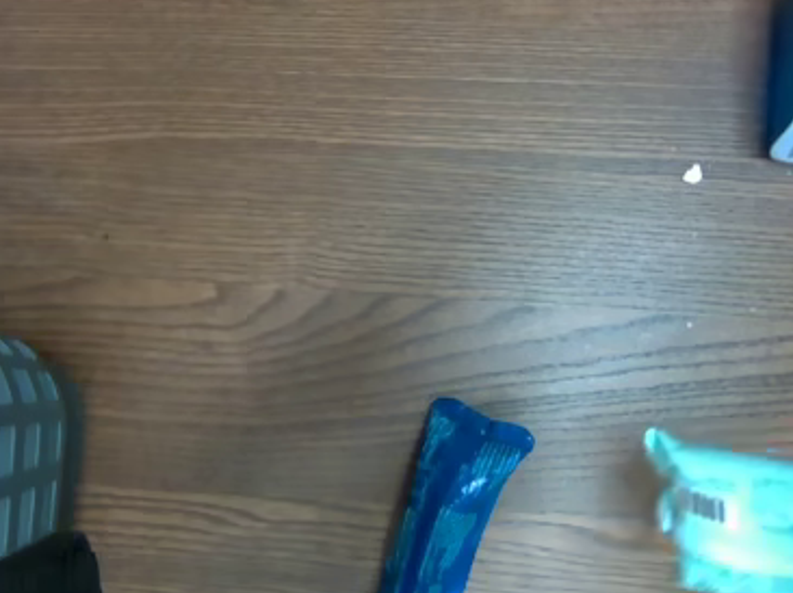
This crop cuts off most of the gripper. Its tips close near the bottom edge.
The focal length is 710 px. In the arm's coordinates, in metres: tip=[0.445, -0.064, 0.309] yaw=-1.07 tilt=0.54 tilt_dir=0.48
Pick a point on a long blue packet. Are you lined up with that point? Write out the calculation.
Long blue packet: at (477, 449)
Spot straight below the gripper: (448, 434)
Offset right in the picture: about 0.015 m
Offset up in the picture: about -0.007 m
Picture right, in the arm's axes = (cos(yaw), sin(yaw)) = (cos(-1.07), sin(-1.07)) = (0.480, -0.877)
Picture up, in the arm's axes = (-sin(yaw), cos(yaw)) = (0.877, 0.480)
Move = offset right * picture right + offset up * picture up = 0.015 * (0.480, -0.877) + (-0.007) * (0.877, 0.480) = (0.001, -0.017) m
Goal = tip + move = (0.445, -0.064) + (0.001, -0.017) = (0.446, -0.081) m
Length of the move = sqrt(0.001^2 + (-0.017)^2) = 0.017 m
Lined up (within 0.02 m)? 0.017 < 0.02, so yes
